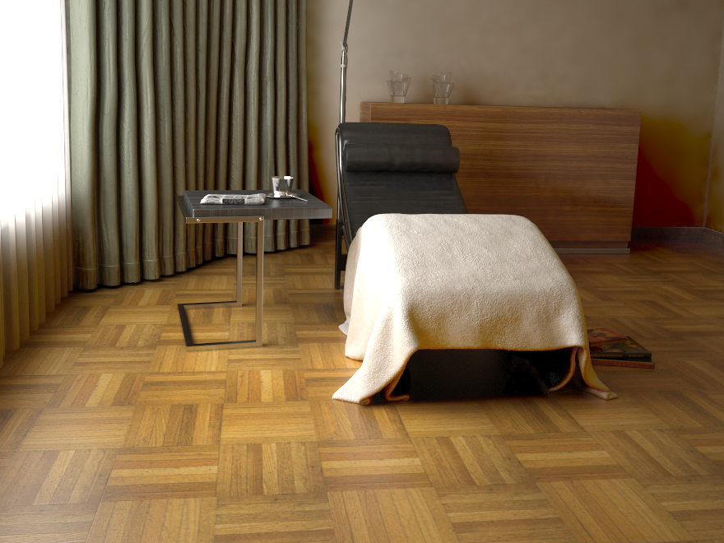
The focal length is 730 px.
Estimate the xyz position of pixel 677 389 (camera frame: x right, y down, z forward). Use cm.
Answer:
(105, 39, 249)

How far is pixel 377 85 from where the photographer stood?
454cm

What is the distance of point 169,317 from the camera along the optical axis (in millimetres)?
3035

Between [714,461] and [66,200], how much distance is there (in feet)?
8.59

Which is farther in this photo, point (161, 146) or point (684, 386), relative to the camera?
point (161, 146)

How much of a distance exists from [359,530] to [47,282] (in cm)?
183

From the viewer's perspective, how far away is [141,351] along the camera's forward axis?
8.68 feet

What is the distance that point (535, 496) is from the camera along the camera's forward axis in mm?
1814

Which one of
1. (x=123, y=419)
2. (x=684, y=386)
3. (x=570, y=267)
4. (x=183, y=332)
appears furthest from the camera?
(x=570, y=267)

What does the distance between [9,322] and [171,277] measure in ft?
4.01

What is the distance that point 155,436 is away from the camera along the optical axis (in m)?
2.03

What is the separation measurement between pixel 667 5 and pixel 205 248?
3.40 metres

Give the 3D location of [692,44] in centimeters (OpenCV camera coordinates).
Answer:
(222, -152, 479)

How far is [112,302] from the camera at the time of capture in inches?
127

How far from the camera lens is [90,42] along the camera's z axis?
3.07 meters

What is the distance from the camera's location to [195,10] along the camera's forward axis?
3.51 metres

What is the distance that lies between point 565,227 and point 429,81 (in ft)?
4.01

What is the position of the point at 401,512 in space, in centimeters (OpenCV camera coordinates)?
(9, 54, 173)

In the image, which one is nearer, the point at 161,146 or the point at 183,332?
the point at 183,332

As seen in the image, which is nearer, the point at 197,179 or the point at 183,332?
the point at 183,332

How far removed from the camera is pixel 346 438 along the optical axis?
81.3 inches

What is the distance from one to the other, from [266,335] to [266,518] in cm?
124

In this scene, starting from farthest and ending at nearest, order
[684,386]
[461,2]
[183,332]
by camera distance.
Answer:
[461,2], [183,332], [684,386]
